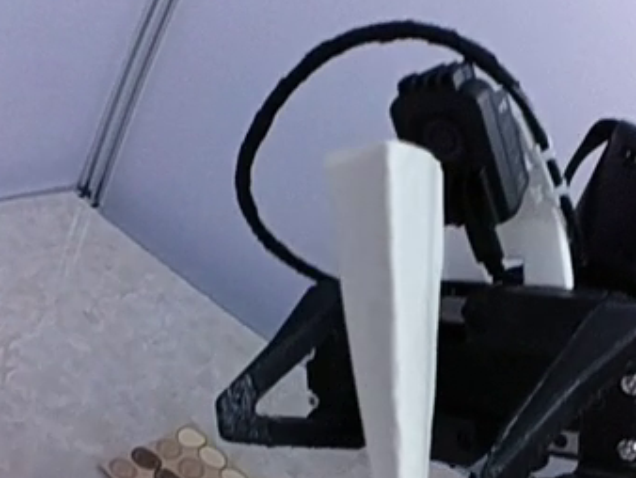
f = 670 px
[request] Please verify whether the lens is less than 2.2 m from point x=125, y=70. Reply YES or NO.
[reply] YES
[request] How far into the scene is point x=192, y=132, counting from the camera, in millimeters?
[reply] 895
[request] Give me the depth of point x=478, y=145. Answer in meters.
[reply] 0.203
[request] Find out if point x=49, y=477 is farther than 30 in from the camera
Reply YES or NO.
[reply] NO
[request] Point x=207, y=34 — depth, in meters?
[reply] 0.864
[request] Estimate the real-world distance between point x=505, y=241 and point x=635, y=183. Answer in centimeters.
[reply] 8.1
